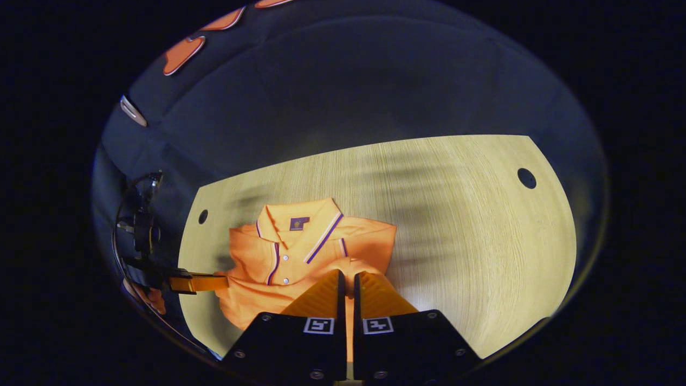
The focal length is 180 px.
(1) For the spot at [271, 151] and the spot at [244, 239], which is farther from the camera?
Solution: The spot at [271, 151]
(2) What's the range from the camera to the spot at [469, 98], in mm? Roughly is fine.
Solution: 221 millimeters
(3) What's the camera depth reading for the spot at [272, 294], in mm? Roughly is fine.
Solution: 226 millimeters
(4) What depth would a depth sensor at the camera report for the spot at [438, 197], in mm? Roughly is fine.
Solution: 267 millimeters
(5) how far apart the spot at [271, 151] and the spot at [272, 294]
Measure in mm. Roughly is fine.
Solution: 339 millimeters
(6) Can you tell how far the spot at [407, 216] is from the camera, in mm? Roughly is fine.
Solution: 264 millimeters
